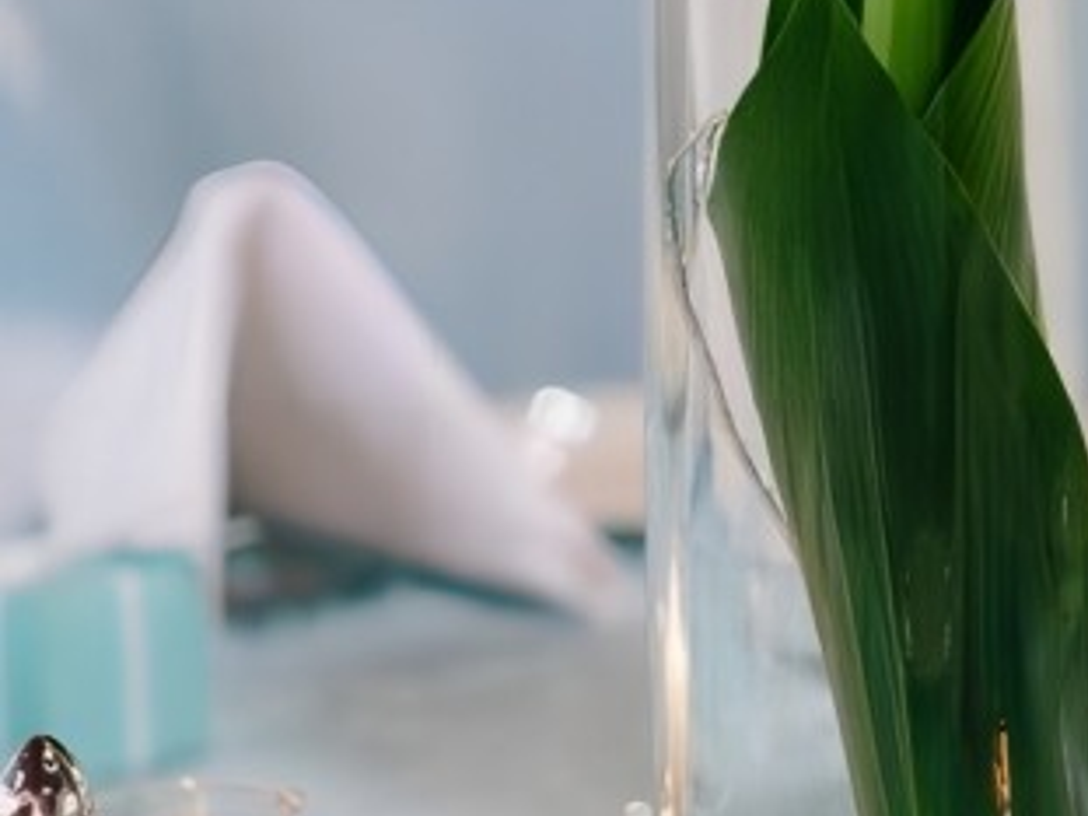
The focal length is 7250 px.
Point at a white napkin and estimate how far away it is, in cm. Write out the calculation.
Position in the image: (302, 415)
Edge pixels: (106, 330), (634, 583)
Size in pixels = √((634 − 106)² + (583 − 330)²) = 585 px
True size ≈ 12.0 cm
Depth = focal length × true size ÷ size in pixels = 7250 × 12.0 ÷ 585 = 148.7 cm
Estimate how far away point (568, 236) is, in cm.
201.0
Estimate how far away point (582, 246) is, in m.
2.004
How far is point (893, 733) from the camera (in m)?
1.015
